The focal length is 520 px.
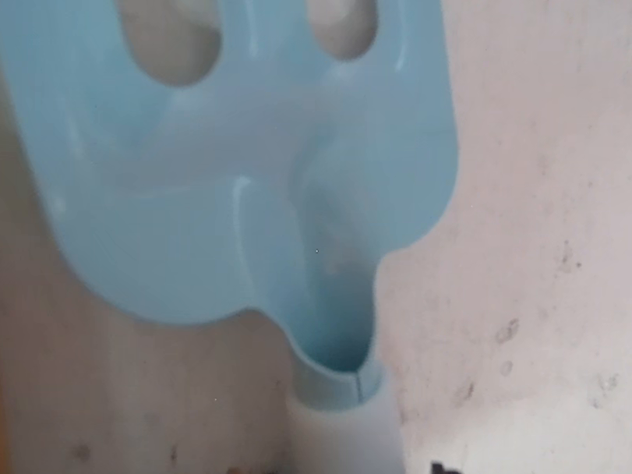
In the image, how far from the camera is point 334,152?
0.081 m

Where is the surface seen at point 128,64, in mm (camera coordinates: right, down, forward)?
(-24, -21, 68)

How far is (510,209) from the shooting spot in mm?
105

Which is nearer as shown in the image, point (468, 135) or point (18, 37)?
point (18, 37)

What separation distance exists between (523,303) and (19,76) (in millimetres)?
98

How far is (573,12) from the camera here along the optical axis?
99 mm

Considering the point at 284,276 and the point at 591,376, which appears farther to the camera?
the point at 591,376

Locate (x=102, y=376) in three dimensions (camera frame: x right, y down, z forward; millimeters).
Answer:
(-32, 20, 85)

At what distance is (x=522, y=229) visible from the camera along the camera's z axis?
0.107 m

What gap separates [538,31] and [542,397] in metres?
0.077

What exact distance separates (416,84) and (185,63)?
0.119 ft

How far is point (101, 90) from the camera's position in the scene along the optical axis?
6.7 centimetres

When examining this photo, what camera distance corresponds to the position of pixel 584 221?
0.372ft

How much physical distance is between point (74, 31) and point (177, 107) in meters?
0.014

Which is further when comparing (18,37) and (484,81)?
(484,81)

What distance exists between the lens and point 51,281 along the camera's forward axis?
0.259 ft

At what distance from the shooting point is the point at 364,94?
0.081 m
